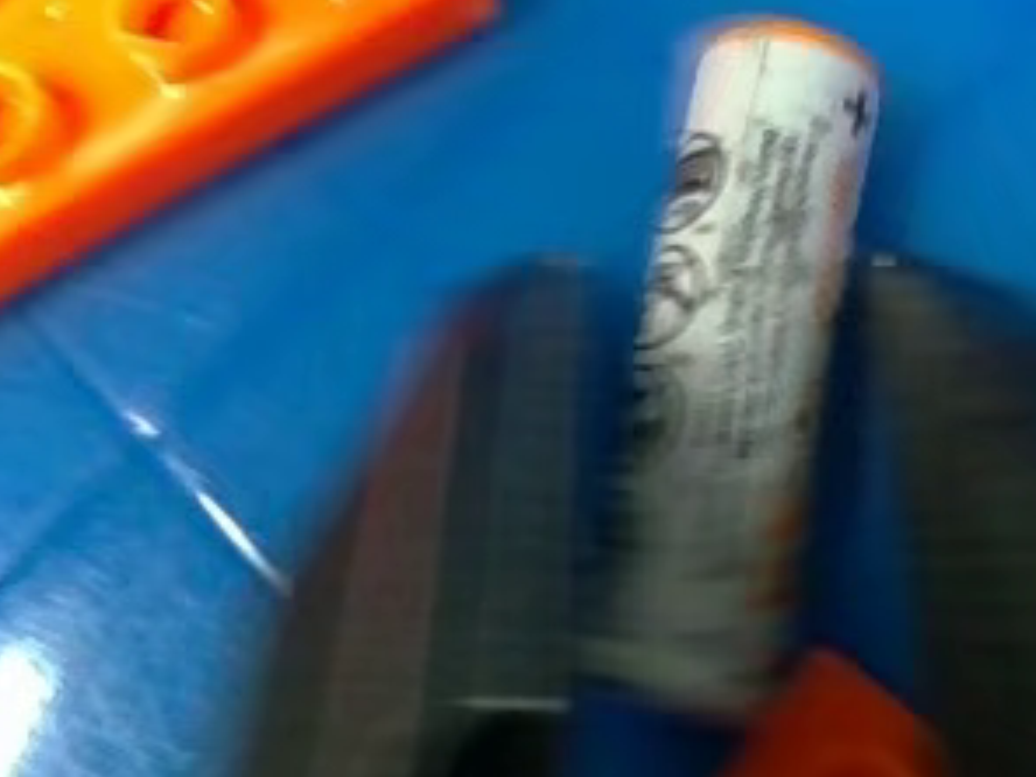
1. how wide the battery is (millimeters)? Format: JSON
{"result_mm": 13}
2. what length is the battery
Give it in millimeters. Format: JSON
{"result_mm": 49}
